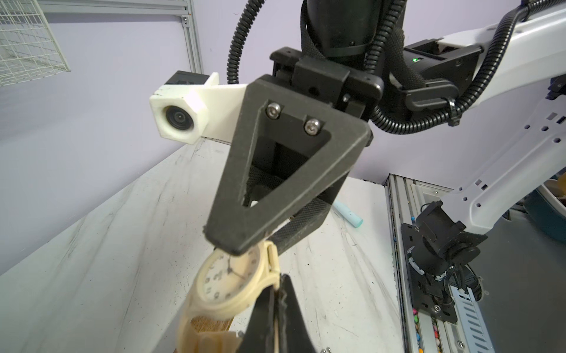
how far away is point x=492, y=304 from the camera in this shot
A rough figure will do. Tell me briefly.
From the viewpoint of this photo, point x=492, y=304 is 38 cm away.
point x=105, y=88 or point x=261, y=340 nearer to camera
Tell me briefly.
Of the two, point x=105, y=88 and point x=261, y=340, the one nearest the camera is point x=261, y=340.
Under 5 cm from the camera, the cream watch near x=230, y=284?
no
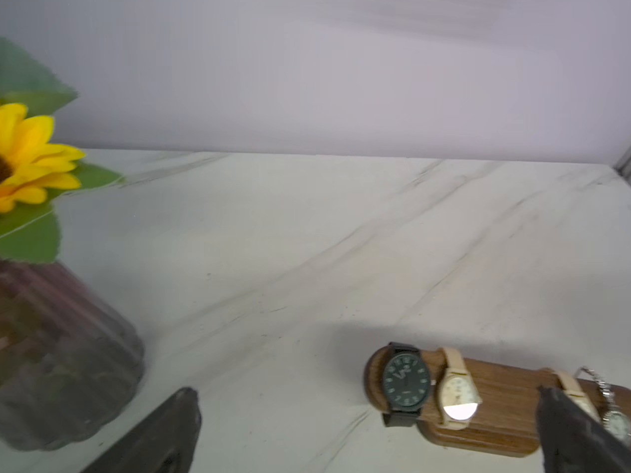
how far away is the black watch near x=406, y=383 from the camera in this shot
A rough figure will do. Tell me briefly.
From the viewpoint of this photo, the black watch near x=406, y=383 is 26 cm away.
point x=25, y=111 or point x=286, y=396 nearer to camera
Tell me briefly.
Of the two, point x=25, y=111 and point x=286, y=396, the one nearest the camera is point x=25, y=111.
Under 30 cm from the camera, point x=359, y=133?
no
